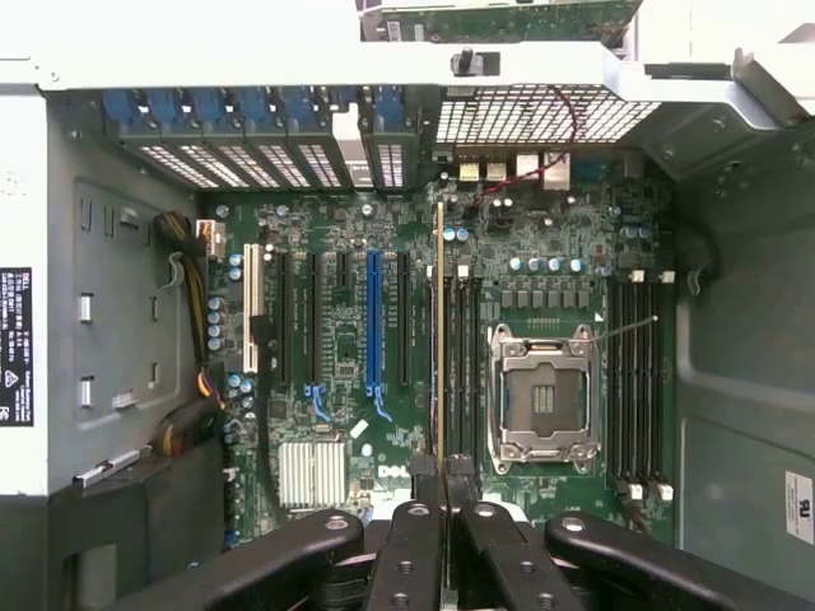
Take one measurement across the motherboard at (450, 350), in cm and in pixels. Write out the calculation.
Real size ≈ 31.9 cm
Edge pixels: (210, 353), (672, 349)
Size in the image = sqrt((672 - 210)^2 + (353 - 349)^2) = 462 px
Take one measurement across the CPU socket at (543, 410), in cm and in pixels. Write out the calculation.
Real size ≈ 8.3 cm
Edge pixels: (543, 339), (543, 461)
Size in the image = 461 - 339 = 122 px
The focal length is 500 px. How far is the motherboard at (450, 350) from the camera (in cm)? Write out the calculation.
Distance = focal length * real size / size in the image = 500 * 31.9 / 462 = 34.5 cm
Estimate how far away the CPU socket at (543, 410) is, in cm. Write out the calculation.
Distance = focal length * real size / size in the image = 500 * 8.3 / 122 = 34.0 cm
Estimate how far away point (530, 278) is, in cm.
34.5
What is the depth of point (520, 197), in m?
0.346
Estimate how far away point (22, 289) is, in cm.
20.1
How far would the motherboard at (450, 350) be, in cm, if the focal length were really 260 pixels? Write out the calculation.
Distance = focal length * real size / size in the image = 260 * 31.9 / 462 = 18.0 cm
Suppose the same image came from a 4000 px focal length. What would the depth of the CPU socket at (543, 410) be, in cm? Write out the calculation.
Distance = focal length * real size / size in the image = 4000 * 8.3 / 122 = 272.1 cm
